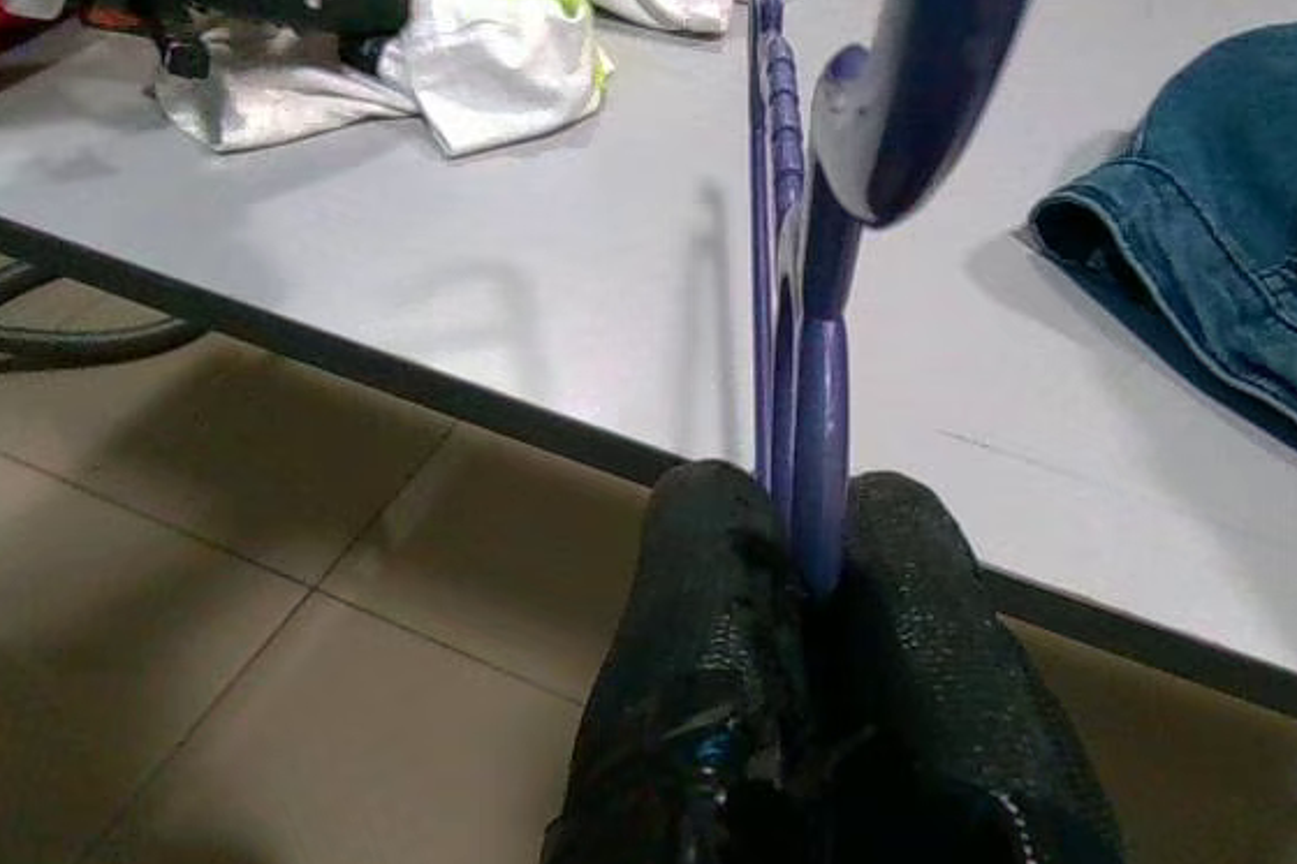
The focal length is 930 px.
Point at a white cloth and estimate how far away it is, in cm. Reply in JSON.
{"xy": [494, 63], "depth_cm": 32.2}
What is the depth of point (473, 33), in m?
0.324
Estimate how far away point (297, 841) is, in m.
0.803
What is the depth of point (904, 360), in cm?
27.1
